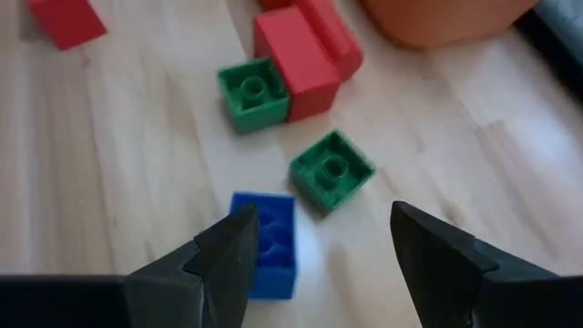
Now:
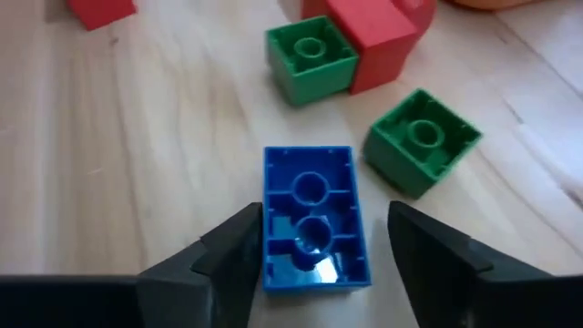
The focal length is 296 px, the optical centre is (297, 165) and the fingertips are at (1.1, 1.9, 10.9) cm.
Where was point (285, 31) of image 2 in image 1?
[234, 70]
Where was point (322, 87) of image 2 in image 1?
[263, 121]
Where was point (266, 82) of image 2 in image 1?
[218, 109]
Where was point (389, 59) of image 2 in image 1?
[318, 99]
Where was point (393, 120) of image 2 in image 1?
[310, 155]
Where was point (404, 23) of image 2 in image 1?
[330, 72]
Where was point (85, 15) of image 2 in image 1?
[59, 38]
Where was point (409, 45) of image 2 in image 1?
[334, 88]
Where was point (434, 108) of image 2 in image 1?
[343, 147]
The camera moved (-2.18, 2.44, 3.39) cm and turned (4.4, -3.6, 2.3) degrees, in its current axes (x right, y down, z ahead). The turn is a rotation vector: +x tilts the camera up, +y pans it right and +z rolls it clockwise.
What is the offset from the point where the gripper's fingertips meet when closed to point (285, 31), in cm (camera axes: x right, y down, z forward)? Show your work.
Match in image 1: (234, 70)
Lens distortion: small
Corrected for the turn = (234, 70) rotated by (-4.4, 3.6, -2.3) degrees = (251, 98)
Disparity in y = 98 - 31 = 67 px
Pixels from centre = 98 - 165 = -67 px
Depth = (focal length * move down - pixels from centre * move ahead) / disparity = (296 * 2.44 - (-67) * 3.39) / 67 = (722.24 - (-227.13)) / 67 = 949.37 / 67 = 14.2 cm
Right of the camera = (x - centre x) * depth / focal length = (285 - 297) * 14.2 / 296 = -0.6 cm
Down from the camera = (y - centre y) * depth / focal length = (31 - 165) * 14.2 / 296 = -6.4 cm
From the fingertips = (right, down, depth) - fingertips = (-0.6, -6.4, 14.2) - (1.1, 1.9, 10.9) = (-1.7, -8.3, 3.3) cm
If I closed now, would that point be between the fingertips? no
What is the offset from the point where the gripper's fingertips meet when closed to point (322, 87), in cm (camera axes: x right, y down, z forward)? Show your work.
Match in image 1: (263, 121)
Lens distortion: small
Corrected for the turn = (263, 121) rotated by (-4.4, 3.6, -2.3) degrees = (281, 145)
Disparity in y = 145 - 87 = 58 px
Pixels from centre = 145 - 165 = -20 px
Depth = (focal length * move down - pixels from centre * move ahead) / disparity = (296 * 2.44 - (-20) * 3.39) / 58 = (722.24 - (-67.8)) / 58 = 790.04 / 58 = 13.6 cm
Right of the camera = (x - centre x) * depth / focal length = (322 - 297) * 13.6 / 296 = 1.1 cm
Down from the camera = (y - centre y) * depth / focal length = (87 - 165) * 13.6 / 296 = -3.6 cm
From the fingertips = (right, down, depth) - fingertips = (1.1, -3.6, 13.6) - (1.1, 1.9, 10.9) = (0.0, -5.5, 2.7) cm
If I closed now, would that point be between the fingertips? no
